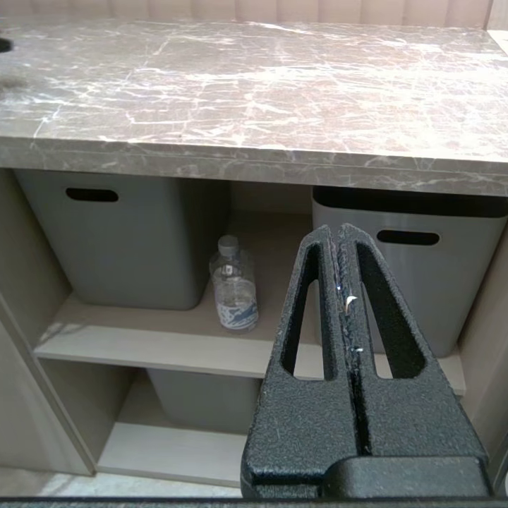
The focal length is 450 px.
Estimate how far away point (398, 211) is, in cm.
56.1
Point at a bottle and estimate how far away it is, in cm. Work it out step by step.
Pixel: (231, 262)
Endpoints: (214, 287), (253, 281)
Apparent size = sqrt((253 - 214)^2 + (287 - 281)^2) = 39 px
Physical size ≈ 6.6 cm
Depth = focal length * physical size / apparent size = 450 * 6.6 / 39 = 76.2 cm
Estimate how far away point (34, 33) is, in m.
0.745
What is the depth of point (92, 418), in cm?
97.2
